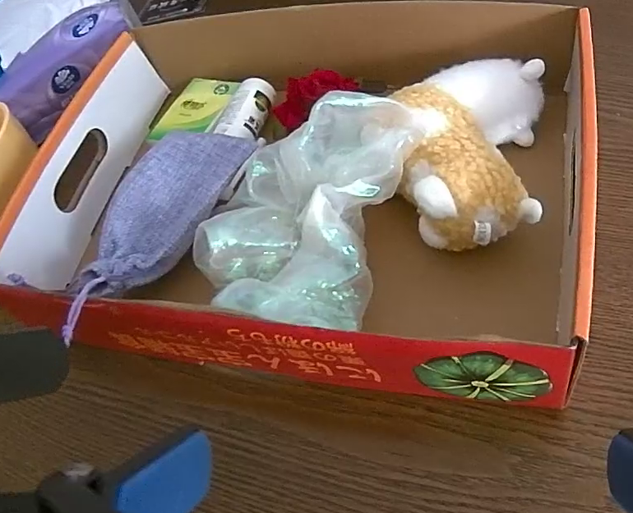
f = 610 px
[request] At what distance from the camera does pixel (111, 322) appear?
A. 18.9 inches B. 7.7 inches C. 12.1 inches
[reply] C.
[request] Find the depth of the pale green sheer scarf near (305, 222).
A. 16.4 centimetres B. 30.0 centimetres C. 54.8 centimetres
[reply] B.
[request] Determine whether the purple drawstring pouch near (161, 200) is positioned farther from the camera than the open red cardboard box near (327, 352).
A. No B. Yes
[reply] B.
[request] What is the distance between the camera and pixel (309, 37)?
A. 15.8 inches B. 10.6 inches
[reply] A.
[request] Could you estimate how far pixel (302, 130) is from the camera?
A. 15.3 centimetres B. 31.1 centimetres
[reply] B.
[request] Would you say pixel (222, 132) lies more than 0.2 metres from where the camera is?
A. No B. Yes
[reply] B.
